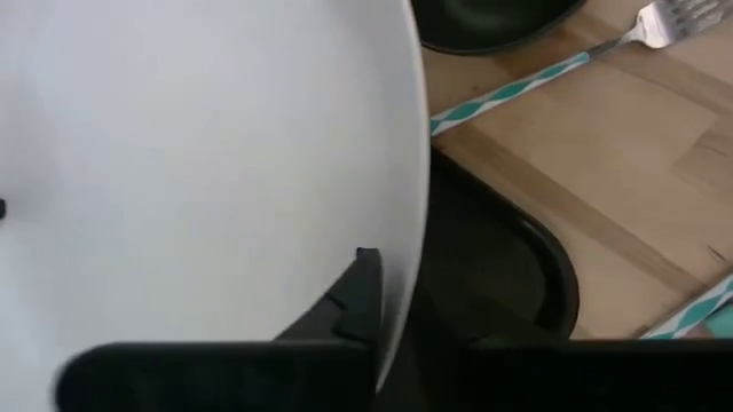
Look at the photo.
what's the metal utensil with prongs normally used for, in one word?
eating
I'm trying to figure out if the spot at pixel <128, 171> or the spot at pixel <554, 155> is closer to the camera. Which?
The spot at pixel <128, 171>
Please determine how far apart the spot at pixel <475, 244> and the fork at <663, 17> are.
18.6 cm
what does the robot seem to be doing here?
moving a white plate
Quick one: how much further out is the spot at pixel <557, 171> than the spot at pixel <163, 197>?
8.8 cm
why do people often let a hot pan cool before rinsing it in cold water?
so it doesn't warp
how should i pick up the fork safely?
hold it by the patterned handle and keep the prongs pointed away from you.
